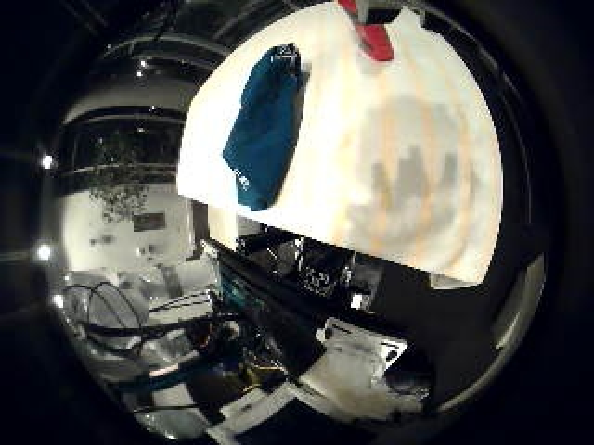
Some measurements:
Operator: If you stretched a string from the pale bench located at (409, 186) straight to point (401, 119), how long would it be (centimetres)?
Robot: ~10 cm
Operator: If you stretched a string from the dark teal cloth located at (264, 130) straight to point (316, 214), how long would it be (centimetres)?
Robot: ~18 cm
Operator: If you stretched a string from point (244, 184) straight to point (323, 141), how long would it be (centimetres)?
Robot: ~20 cm
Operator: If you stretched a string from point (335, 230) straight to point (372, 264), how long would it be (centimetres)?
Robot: ~38 cm
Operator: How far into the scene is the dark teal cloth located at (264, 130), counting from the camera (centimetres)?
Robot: ~22 cm
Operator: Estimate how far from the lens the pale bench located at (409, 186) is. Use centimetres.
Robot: ~16 cm
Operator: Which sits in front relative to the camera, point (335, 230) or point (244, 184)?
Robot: point (335, 230)
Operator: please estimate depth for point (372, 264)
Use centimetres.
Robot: ~49 cm
